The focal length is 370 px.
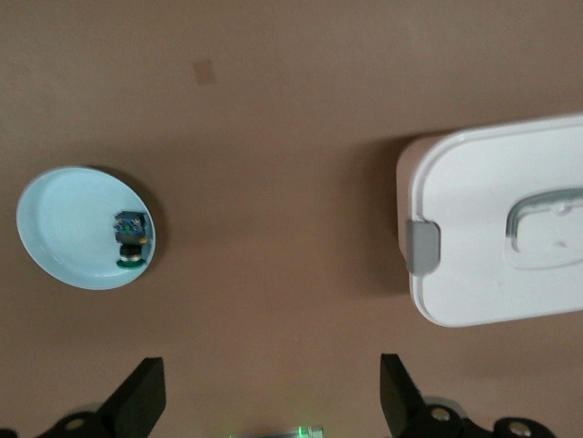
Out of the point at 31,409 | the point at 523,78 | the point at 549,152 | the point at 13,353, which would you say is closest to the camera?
the point at 549,152

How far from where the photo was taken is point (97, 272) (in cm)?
55.4

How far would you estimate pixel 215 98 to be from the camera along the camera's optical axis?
48.3 centimetres

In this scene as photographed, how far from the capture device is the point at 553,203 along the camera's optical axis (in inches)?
15.32

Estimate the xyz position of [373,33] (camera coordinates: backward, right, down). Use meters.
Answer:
(-0.463, 0.104, -0.236)

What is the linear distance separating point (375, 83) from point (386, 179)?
13.3cm

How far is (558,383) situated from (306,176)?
62.9 cm

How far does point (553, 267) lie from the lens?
0.414 m

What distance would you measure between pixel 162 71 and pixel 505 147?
1.349 feet

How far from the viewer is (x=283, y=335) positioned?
61.1cm

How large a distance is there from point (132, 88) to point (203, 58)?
0.101 m

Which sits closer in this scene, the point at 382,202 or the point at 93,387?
the point at 382,202

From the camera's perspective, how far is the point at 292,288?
22.92 inches

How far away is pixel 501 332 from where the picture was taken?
628 mm

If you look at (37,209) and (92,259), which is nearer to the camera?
(37,209)

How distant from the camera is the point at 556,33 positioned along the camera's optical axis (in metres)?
0.471

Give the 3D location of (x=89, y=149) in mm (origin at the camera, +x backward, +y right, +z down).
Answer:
(-498, -273, -94)

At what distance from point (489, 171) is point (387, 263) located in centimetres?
24.2

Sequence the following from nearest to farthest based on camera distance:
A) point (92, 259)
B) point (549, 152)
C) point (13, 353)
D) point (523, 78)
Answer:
point (549, 152)
point (523, 78)
point (92, 259)
point (13, 353)

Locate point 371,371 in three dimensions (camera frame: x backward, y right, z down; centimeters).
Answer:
(-64.5, 14.3, 27.3)

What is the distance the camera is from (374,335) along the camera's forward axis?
619 millimetres

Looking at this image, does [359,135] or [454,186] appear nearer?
[454,186]

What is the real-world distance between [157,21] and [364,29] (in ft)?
0.844
